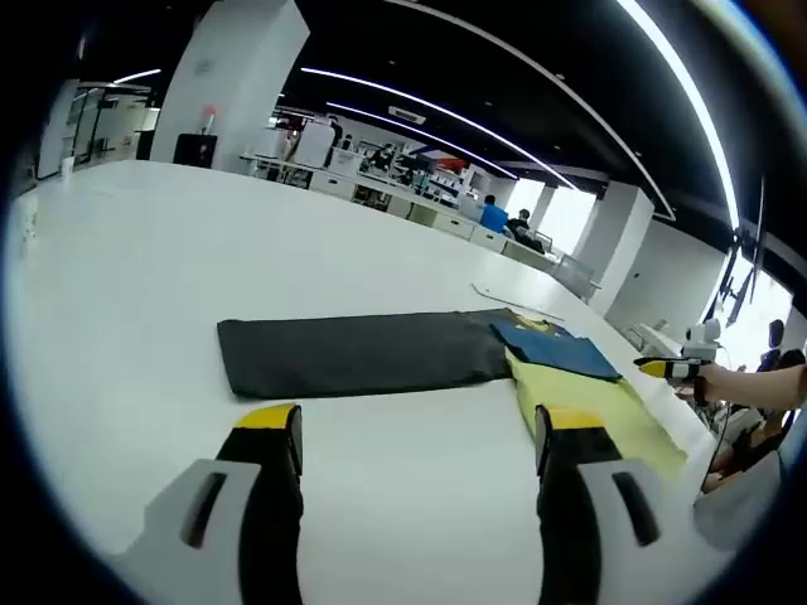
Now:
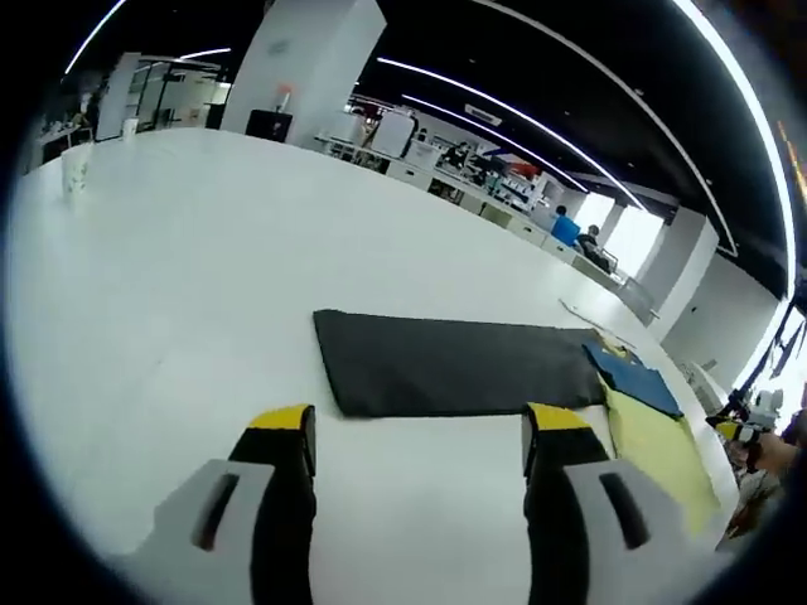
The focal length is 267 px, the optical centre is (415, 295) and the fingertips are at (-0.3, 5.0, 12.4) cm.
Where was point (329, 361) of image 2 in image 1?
[229, 364]
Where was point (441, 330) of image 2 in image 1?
[339, 326]
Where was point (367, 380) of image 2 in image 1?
[264, 376]
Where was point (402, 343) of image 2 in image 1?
[296, 342]
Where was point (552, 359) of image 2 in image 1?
[451, 341]
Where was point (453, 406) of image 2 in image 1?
[342, 388]
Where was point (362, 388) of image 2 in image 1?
[257, 383]
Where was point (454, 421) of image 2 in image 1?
[346, 401]
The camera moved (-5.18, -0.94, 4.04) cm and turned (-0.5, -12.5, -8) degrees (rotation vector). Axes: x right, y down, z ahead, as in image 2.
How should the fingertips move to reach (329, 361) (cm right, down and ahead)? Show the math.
Same point in image 1: (229, 364)
Lens distortion: too large to triangulate
Estimated depth: about 16.2 cm
Right of the camera: about -5.6 cm
Down from the camera: about 4.2 cm
Offset = (right, down, depth) - fingertips = (-5.6, 4.2, 16.2) - (-0.3, 5.0, 12.4) = (-5.3, -0.8, 3.8) cm
Would the fingertips close on that exact spot? no
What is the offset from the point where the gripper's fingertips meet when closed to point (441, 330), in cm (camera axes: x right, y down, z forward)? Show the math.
Same point in image 1: (339, 326)
Lens distortion: too large to triangulate
Estimated depth: about 24.3 cm
Right of the camera = (x - centre x) * depth / focal length = (441 - 415) * 24.3 / 267 = 2.4 cm
Down from the camera = (y - centre y) * depth / focal length = (330 - 295) * 24.3 / 267 = 3.2 cm
Offset = (right, down, depth) - fingertips = (2.4, 3.2, 24.3) - (-0.3, 5.0, 12.4) = (2.7, -1.8, 11.9) cm
Would the fingertips close on that exact spot? no
